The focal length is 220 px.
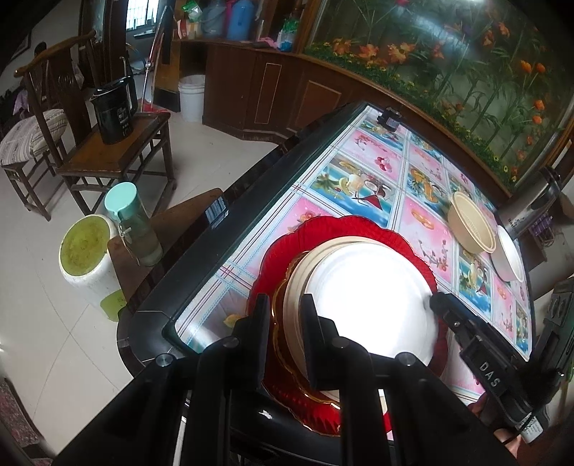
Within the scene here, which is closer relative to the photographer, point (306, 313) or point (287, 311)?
point (306, 313)

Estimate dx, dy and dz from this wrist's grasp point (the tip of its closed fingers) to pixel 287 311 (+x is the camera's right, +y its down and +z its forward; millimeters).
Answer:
(2, 10, 10)

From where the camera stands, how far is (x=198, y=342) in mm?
157

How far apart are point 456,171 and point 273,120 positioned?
50.00 inches

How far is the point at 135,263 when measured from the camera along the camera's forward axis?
0.42 m

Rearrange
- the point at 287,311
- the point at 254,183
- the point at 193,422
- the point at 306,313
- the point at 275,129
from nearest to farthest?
the point at 193,422, the point at 306,313, the point at 287,311, the point at 254,183, the point at 275,129

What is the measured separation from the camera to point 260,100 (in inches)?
48.93

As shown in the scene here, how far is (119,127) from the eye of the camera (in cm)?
56.9

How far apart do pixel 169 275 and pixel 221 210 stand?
9.4 centimetres

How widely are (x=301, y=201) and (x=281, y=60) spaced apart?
1.29 meters

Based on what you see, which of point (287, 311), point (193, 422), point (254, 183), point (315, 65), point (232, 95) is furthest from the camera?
point (232, 95)

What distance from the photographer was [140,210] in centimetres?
31.6

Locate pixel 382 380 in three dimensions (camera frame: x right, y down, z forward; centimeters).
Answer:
(3.6, 5.1, 6.4)

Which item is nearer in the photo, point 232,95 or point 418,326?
point 418,326

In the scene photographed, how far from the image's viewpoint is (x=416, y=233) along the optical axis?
297 mm

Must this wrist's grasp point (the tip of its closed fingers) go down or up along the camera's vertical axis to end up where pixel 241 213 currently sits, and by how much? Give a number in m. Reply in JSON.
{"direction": "up", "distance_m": 0.067}

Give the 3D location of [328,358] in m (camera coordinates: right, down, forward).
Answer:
(0.016, 0.043, 0.073)

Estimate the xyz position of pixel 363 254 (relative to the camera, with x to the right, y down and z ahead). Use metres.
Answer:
(0.061, 0.009, 0.164)

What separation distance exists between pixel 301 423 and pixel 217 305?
0.12 metres

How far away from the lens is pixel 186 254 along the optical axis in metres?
0.20

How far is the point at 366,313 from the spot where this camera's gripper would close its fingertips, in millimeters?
68

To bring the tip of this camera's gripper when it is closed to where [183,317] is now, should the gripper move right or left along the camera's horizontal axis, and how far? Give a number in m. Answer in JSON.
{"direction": "left", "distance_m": 0.084}

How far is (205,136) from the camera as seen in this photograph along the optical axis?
1.42 metres

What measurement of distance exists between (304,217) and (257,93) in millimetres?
1341

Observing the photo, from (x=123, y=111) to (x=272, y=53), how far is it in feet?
3.03

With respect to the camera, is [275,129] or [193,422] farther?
[275,129]

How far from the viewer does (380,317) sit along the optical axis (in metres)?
0.15
